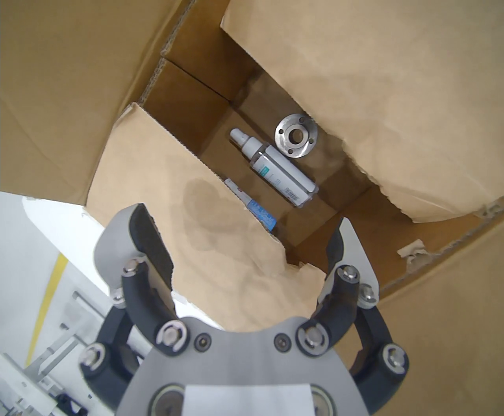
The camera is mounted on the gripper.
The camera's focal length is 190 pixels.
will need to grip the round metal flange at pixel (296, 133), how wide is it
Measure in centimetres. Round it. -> 6 cm.
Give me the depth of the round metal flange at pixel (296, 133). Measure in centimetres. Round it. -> 26 cm.
